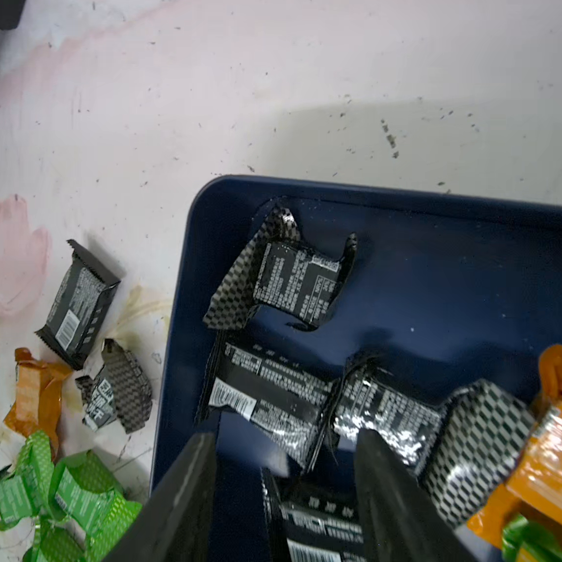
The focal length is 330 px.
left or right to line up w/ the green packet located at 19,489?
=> Left, as far as I can tell.
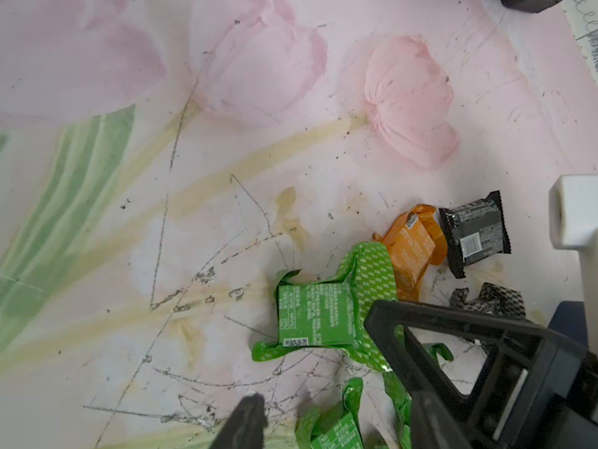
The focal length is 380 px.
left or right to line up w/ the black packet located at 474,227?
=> Right, as far as I can tell.
